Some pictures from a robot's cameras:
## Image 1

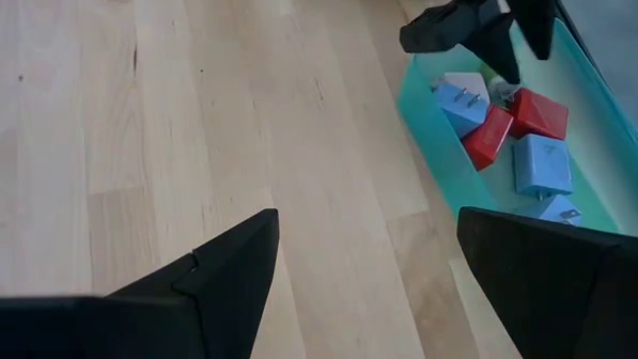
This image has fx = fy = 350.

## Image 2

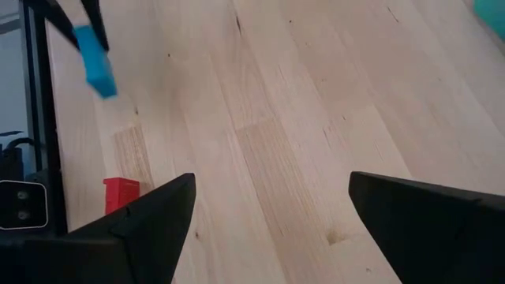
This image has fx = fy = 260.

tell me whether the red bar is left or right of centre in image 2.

Left

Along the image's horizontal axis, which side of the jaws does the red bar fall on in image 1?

Right

